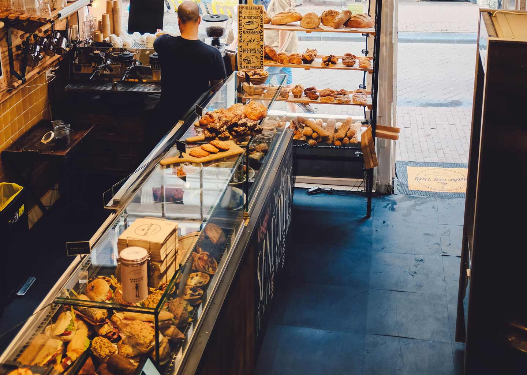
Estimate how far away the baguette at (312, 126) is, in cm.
530.1
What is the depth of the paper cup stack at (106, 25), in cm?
584.4
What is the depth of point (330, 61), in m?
5.20
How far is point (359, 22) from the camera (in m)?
4.95
